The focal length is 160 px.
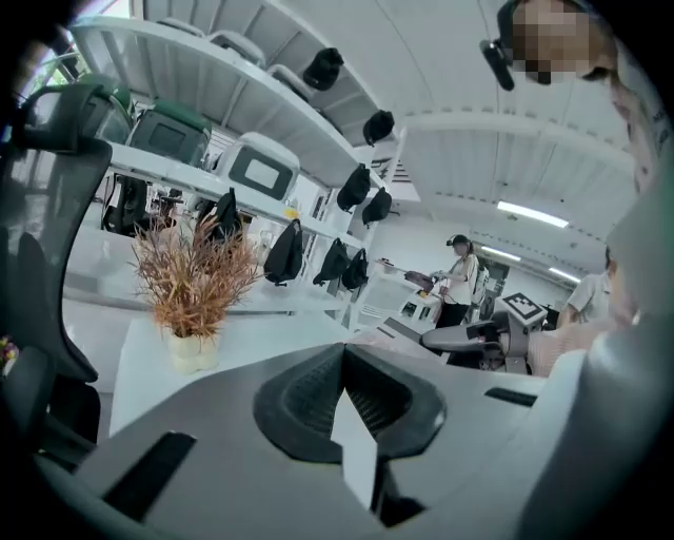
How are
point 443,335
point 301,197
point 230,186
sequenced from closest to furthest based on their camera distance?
1. point 443,335
2. point 230,186
3. point 301,197

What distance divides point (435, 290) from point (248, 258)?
15.109 ft

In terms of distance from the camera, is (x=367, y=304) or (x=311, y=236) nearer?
(x=367, y=304)

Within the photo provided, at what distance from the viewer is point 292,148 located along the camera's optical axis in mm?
839

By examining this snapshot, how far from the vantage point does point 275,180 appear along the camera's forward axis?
0.582 metres

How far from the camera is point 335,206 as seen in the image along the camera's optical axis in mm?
1394

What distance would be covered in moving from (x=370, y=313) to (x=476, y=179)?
2.971 meters

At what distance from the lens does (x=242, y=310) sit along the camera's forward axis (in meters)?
0.535

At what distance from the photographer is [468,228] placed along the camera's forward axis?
353.3 cm

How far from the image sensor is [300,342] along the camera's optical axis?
436 millimetres

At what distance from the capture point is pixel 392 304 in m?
1.306

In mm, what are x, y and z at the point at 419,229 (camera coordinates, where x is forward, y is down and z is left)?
(4281, -1131, -2345)

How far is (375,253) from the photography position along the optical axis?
4985 millimetres

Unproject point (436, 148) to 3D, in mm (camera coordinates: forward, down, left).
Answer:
(1873, -1844, -1495)

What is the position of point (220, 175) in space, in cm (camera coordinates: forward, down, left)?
(45.2, -33.7, 43.0)

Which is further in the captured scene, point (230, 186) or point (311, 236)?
point (311, 236)

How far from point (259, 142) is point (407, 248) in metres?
4.568

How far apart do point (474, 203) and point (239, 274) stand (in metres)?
4.102

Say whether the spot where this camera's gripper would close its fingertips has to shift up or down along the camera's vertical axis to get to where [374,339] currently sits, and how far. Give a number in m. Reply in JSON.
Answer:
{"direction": "down", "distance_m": 0.054}

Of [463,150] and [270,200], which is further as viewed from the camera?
[463,150]

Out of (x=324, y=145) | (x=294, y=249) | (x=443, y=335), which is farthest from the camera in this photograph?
(x=324, y=145)

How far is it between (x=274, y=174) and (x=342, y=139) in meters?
0.378

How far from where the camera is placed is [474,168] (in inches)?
72.22

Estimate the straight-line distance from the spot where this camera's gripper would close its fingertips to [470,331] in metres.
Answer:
0.205

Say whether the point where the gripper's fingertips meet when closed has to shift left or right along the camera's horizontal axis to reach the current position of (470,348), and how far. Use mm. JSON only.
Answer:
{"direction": "right", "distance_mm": 178}

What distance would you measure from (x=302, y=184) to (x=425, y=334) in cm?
421.3

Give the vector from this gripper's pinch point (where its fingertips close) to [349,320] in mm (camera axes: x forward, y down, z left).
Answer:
(1150, 370, -74)
